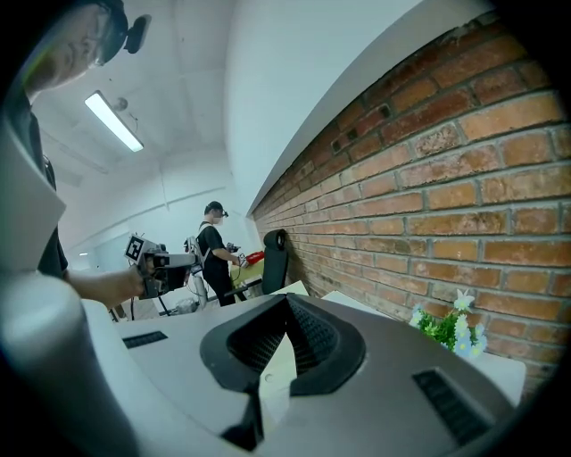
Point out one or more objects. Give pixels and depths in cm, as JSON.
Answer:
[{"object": "person", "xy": [214, 253], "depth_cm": 135.9}]

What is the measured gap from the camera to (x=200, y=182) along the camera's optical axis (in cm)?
239.3

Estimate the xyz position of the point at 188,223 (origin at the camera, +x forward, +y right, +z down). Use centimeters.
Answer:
(229.3, -188.5, -5.7)

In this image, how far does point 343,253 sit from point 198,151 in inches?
129.69

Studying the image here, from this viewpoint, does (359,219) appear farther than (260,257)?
No

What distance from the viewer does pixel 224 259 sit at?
56.05 inches

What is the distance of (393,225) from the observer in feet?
1.046

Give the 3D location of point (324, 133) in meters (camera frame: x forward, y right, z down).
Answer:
(0.443, 0.143, -0.351)

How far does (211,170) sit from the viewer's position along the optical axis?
2471 millimetres

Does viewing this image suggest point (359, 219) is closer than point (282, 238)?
Yes

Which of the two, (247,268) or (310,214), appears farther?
(247,268)

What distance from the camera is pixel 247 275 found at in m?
1.579

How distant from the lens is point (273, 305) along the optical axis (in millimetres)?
89

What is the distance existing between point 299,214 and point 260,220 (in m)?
1.251

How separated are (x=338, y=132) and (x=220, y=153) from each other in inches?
116.06

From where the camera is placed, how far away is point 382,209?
1.120 feet

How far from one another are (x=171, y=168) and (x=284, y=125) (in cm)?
309.8

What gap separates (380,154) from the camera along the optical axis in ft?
0.966
